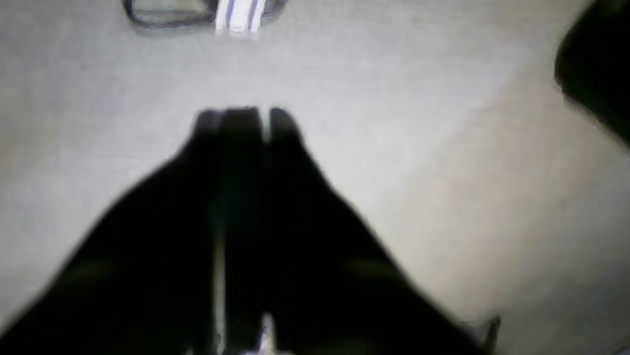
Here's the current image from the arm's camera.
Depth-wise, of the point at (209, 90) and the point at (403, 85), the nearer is the point at (209, 90).
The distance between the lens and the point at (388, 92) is 98.9cm.
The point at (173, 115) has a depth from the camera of 86.2cm.
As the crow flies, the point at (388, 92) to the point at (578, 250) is 97.1cm.
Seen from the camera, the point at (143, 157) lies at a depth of 90.5cm.
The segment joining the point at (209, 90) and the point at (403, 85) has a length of 33.9cm.
